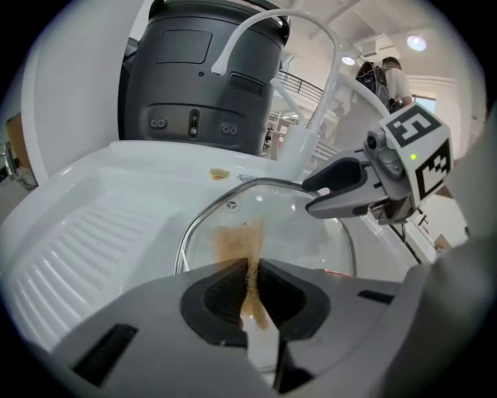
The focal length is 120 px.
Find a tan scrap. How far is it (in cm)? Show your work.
Position in the image: (219, 174)
Opposite edges: (209, 174), (229, 174)
Size in the image = 229 - 209 = 20 px
Actual size ≈ 3.8 cm
Distance = focal length × actual size / size in the image = 120 × 3.8 / 20 = 22.8 cm
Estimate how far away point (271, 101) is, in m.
0.37
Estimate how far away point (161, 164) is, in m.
0.20
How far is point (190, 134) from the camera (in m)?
0.33
